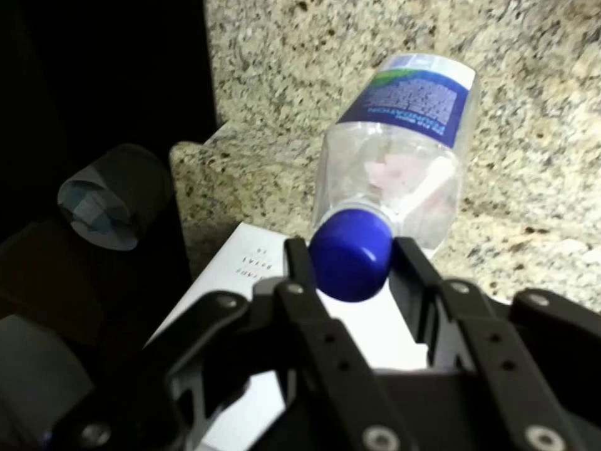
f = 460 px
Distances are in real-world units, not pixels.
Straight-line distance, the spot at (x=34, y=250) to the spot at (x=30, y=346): 0.5 metres.
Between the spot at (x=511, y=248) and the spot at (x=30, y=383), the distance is 2.5 metres.
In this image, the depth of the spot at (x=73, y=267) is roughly 2.0 metres.
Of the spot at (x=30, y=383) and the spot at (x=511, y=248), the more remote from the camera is the spot at (x=30, y=383).
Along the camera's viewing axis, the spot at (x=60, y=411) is 2.5 metres out.
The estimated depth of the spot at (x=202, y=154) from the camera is 0.5 metres.
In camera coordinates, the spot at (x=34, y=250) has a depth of 2.1 metres.
